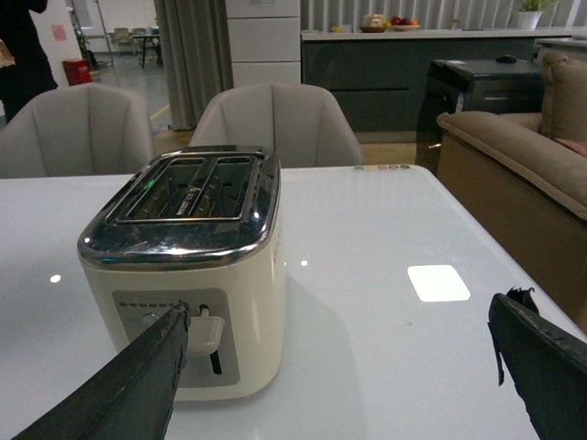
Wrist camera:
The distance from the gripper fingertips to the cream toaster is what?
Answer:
16.6 cm
